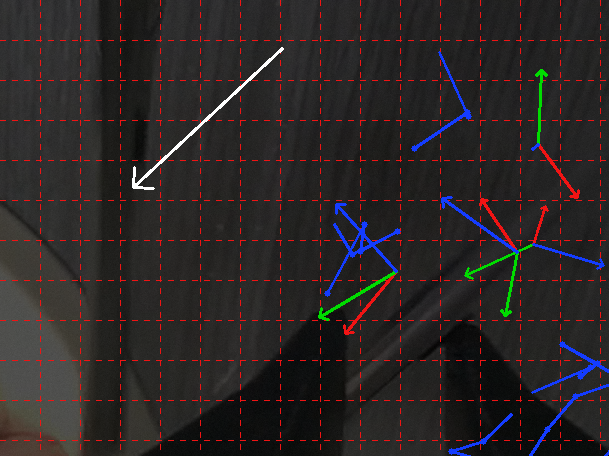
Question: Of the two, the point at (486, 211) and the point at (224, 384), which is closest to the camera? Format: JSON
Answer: {"answer": "point at (486, 211)"}

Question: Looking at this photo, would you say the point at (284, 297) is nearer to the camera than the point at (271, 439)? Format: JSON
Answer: {"answer": false}

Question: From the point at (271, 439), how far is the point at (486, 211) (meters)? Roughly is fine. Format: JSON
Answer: {"answer_m": 0.08}

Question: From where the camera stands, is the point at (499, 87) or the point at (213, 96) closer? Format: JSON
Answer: {"answer": "point at (499, 87)"}

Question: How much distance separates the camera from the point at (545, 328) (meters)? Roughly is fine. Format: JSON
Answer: {"answer_m": 0.16}

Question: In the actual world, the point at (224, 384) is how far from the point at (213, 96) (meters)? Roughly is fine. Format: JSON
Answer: {"answer_m": 0.07}

